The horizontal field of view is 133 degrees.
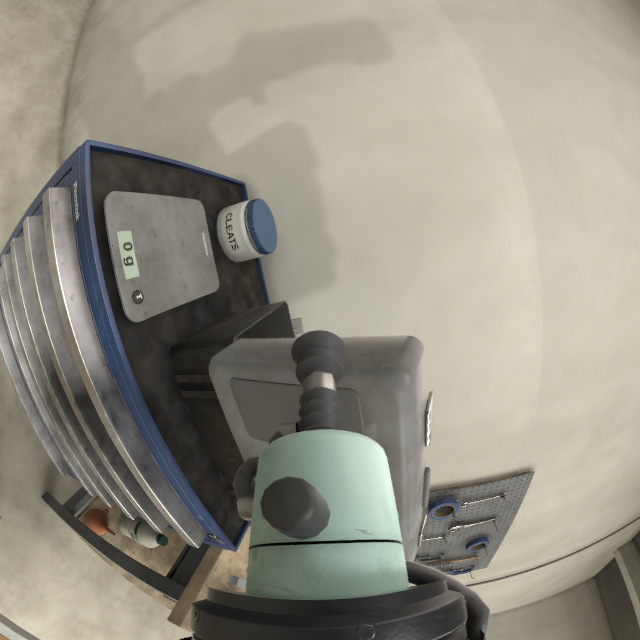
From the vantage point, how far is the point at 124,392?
0.915ft

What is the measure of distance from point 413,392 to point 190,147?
0.825 m

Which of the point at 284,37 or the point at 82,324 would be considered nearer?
the point at 82,324

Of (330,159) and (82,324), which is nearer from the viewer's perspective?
(82,324)

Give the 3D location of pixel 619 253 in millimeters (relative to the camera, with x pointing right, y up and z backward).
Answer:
(881, 196, -443)

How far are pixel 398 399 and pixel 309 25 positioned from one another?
0.917m

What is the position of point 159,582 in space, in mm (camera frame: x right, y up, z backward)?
(-360, -589, -336)

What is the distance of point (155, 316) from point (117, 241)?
11.9 cm

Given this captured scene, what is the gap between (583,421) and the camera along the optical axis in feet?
1.974

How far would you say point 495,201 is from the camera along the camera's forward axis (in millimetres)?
517

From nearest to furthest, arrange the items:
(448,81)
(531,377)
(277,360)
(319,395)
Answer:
(319,395)
(277,360)
(448,81)
(531,377)

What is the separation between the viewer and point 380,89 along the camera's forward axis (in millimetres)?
490

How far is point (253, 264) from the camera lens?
655 millimetres

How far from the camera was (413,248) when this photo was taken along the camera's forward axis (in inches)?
23.42

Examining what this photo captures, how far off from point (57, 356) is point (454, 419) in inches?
35.67

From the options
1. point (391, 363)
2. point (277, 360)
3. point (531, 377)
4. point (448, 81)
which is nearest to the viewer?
point (391, 363)

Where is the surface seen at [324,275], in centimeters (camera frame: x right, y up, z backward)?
(1.1, 10.7, -65.6)

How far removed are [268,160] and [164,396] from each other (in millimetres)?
576

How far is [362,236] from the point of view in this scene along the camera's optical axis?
0.611 metres

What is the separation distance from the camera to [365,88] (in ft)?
1.628

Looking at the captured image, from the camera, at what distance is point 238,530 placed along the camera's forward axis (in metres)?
0.405

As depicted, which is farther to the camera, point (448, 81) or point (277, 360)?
point (448, 81)

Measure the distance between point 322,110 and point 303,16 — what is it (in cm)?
37.4
